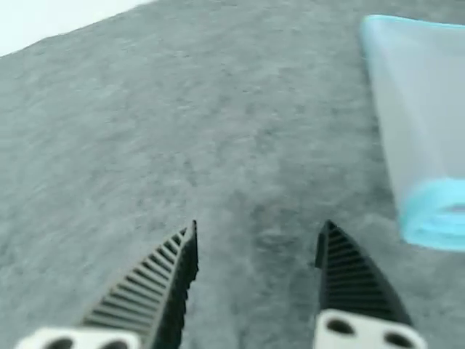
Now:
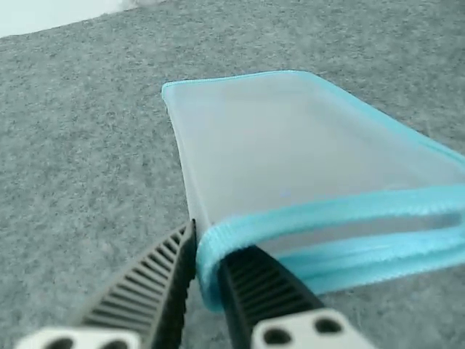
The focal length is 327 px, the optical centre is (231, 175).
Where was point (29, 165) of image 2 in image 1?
[78, 168]
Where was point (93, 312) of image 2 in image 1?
on the gripper
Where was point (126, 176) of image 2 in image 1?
[170, 175]
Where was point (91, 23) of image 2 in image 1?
[124, 17]
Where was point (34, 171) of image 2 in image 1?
[83, 175]
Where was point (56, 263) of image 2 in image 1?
[112, 265]
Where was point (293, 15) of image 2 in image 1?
out of view
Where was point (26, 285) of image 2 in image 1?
[87, 287]
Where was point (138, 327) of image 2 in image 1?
on the gripper
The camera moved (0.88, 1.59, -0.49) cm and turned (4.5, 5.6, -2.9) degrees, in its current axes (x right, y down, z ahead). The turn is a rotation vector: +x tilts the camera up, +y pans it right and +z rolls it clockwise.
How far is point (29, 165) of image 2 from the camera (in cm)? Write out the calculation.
Same point in image 1: (78, 168)
Lens distortion: small
Corrected for the turn = (78, 168) rotated by (-4.5, -5.6, 2.9) degrees = (37, 185)
Parallax in y = 185 - 165 = 20 px
Pixels from centre = 185 - 175 = 10 px
Depth = (focal length * move down - pixels from centre * move ahead) / parallax = (327 * 1.59 - 10 * (-0.49)) / 20 = (519.93 - (-4.9)) / 20 = 524.83 / 20 = 26.2 cm
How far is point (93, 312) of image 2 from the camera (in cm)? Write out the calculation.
Same point in image 1: it moves with the camera, so can't triangulate
Depth ~ 8.1 cm
